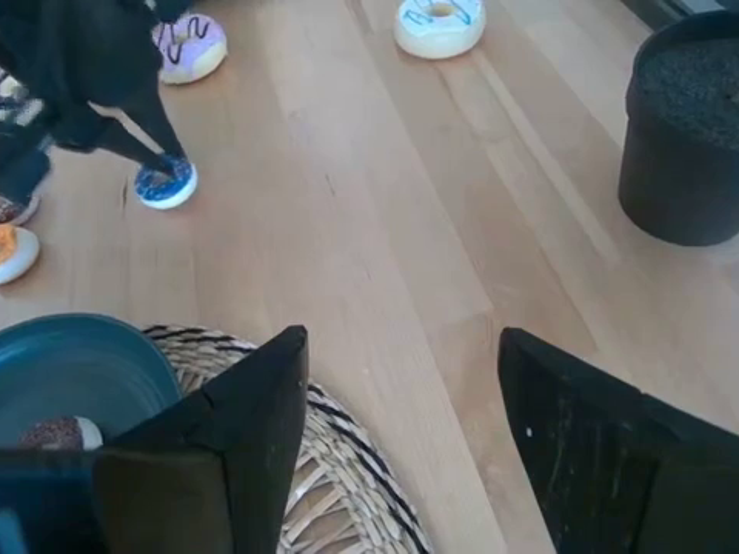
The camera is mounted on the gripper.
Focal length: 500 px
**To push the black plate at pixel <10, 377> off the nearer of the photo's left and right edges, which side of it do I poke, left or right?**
right

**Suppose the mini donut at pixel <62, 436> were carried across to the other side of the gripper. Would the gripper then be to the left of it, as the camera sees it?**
yes

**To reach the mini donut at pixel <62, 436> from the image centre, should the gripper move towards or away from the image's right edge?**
away from

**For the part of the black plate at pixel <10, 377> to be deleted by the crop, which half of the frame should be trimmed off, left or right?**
left

